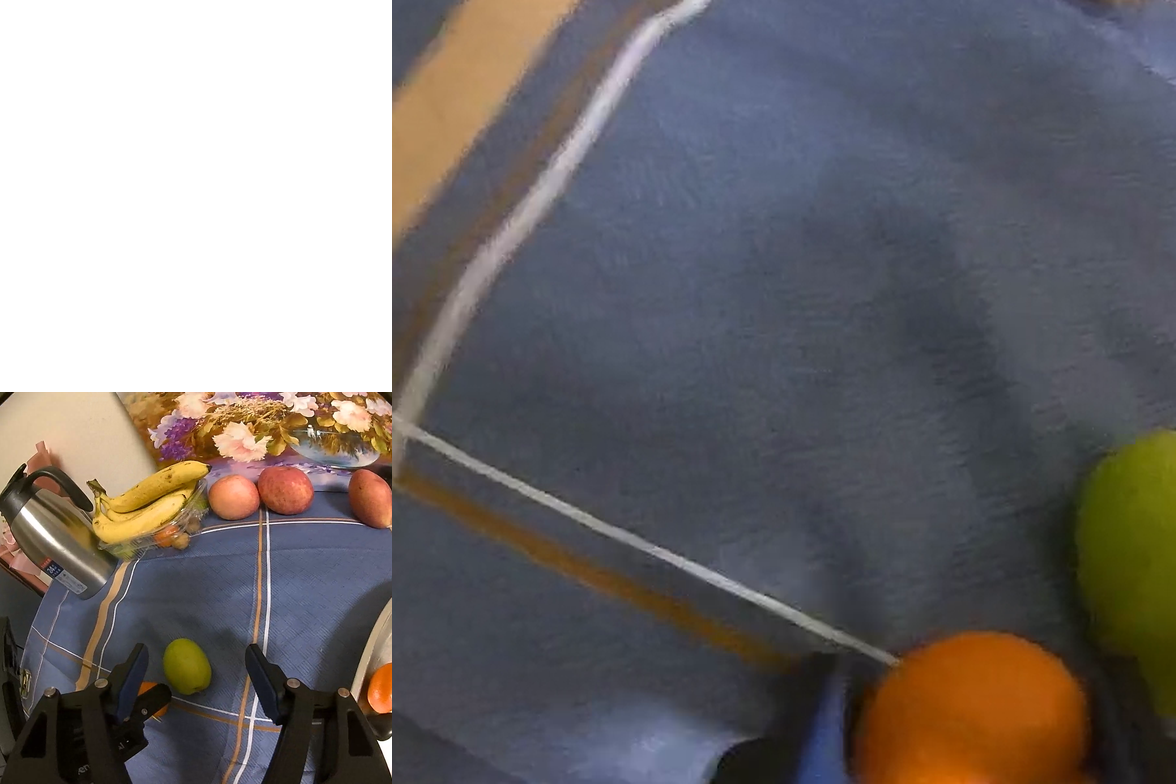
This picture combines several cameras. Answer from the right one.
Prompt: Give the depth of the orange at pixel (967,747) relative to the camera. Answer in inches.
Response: About 3.8 in.

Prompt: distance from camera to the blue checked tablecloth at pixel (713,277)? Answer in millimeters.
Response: About 144 mm.

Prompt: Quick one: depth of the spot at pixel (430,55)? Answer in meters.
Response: About 0.152 m.

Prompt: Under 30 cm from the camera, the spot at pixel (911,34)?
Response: Yes.

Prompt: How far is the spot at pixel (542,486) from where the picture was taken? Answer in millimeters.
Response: About 126 mm.

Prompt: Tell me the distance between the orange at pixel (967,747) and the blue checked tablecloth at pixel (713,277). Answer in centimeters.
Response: About 9.0 cm.

